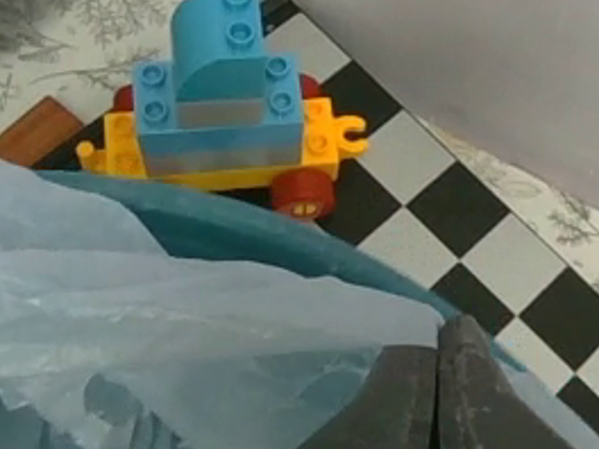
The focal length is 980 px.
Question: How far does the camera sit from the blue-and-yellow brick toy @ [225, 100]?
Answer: About 36.3 cm

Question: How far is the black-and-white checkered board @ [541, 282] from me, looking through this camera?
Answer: About 43.3 cm

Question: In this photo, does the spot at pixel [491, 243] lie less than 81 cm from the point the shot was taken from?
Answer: Yep

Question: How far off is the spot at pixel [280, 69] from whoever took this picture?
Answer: About 39.2 cm

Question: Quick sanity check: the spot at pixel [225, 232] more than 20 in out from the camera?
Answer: Nope

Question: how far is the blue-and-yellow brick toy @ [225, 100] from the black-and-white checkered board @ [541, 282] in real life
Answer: About 16.8 cm

